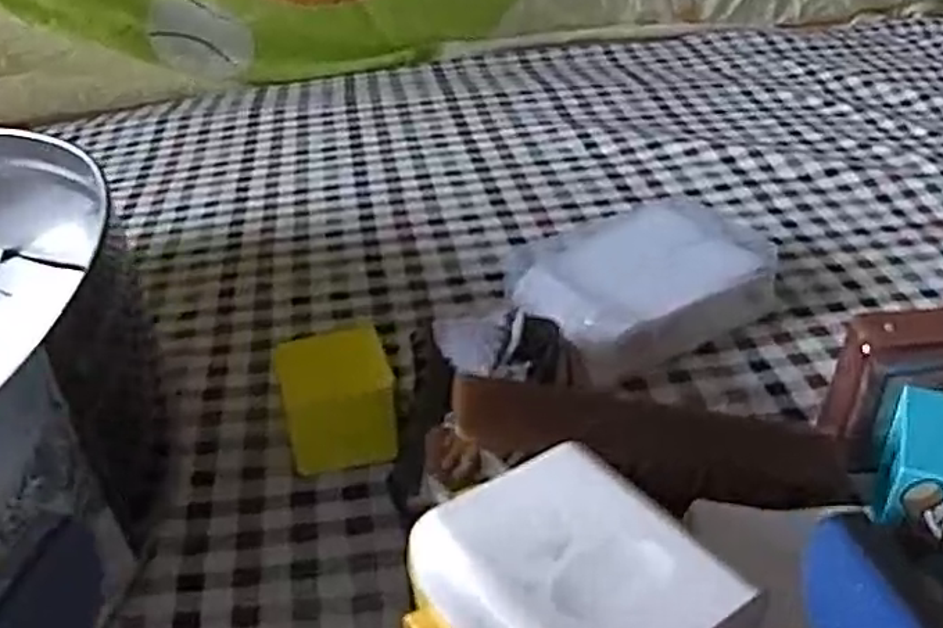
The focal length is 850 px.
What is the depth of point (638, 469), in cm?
16.4
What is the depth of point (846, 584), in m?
0.095
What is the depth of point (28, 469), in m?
0.148
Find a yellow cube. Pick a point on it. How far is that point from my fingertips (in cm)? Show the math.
Where the fingertips would meet: at (446, 499), depth ≈ 13.1 cm
Yellow cube: at (337, 384), depth ≈ 21.4 cm
Forward = object depth - fingertip depth = 21.4 - 13.1 = 8.3 cm
Right of the fingertips ≈ -2.8 cm
Down from the fingertips ≈ -0.8 cm
Straight-line distance = √(forward² + right² + down²) = √(8.3² + (-2.8)² + (-0.8)²) = 8.8 cm
